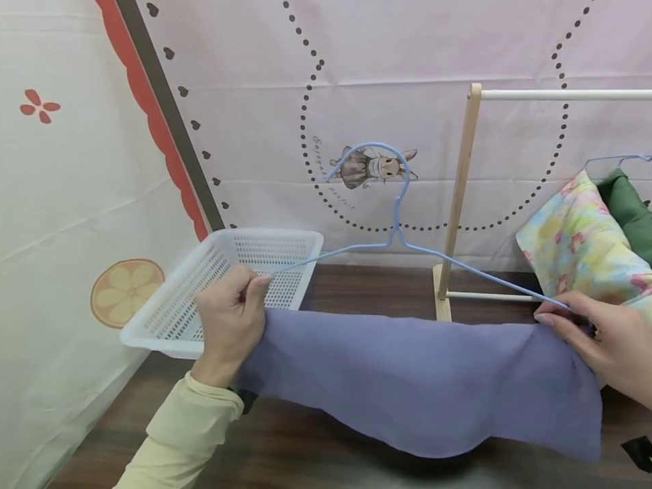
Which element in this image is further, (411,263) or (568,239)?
(411,263)

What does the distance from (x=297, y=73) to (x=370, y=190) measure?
10.38 inches

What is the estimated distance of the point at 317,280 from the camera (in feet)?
2.53

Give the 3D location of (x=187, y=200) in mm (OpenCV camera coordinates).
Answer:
(-278, -99, 730)

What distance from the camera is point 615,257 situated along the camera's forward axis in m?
0.39

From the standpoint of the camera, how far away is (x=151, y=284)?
64.9 centimetres

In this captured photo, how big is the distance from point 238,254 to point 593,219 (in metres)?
0.72

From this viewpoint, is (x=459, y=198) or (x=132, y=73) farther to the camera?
(x=132, y=73)

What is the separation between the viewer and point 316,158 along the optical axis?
2.143ft

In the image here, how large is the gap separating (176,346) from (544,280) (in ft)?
2.26

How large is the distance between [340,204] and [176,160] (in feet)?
1.07

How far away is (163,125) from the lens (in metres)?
0.65

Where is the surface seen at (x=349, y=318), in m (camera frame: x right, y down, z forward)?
(0.027, 0.092, 0.366)

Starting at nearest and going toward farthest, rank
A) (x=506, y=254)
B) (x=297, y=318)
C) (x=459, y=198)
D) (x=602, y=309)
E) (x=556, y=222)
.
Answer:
(x=602, y=309) → (x=297, y=318) → (x=459, y=198) → (x=556, y=222) → (x=506, y=254)

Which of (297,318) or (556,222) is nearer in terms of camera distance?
(297,318)

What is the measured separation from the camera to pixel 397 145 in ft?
1.99

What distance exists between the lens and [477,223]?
690 millimetres

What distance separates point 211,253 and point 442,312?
0.52m

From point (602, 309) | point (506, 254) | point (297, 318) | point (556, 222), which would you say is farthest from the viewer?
point (506, 254)

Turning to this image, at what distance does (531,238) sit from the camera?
619 millimetres

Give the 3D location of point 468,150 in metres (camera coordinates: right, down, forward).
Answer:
(0.196, -0.144, 0.431)

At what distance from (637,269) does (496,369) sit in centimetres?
23.9

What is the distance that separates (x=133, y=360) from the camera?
62.5 centimetres
